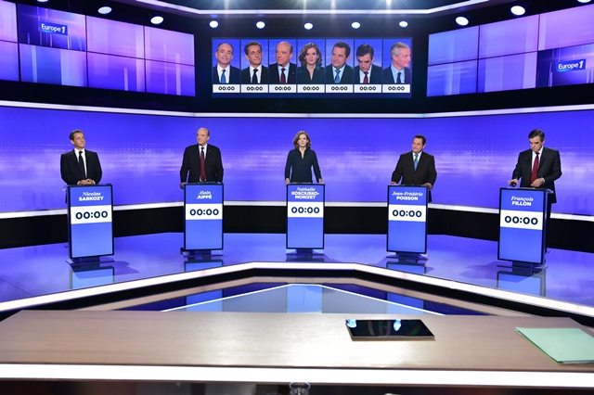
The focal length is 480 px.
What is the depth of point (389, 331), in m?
1.537
